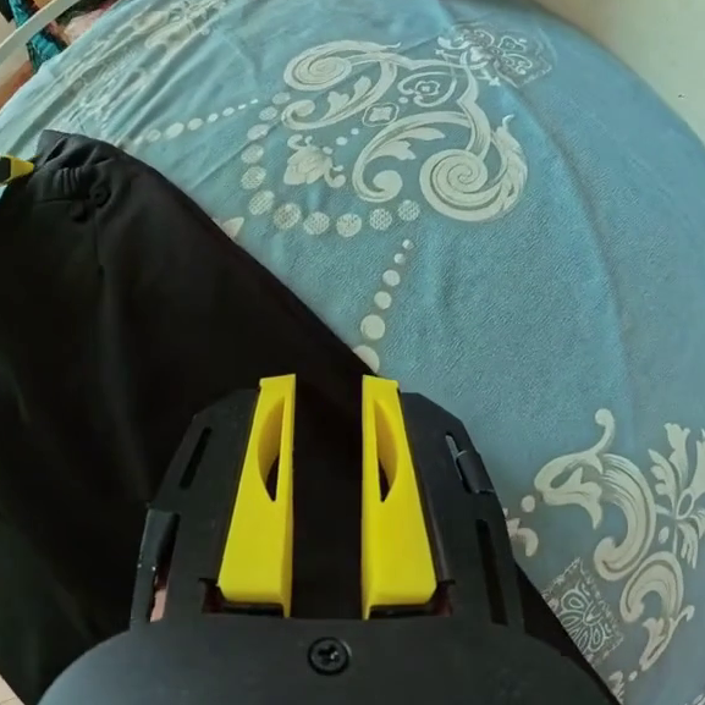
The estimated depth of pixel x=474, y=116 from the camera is 0.242 metres.
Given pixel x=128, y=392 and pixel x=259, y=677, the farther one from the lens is pixel x=128, y=392.
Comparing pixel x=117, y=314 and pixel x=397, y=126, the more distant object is pixel x=397, y=126.
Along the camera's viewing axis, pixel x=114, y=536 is 0.178 metres out.
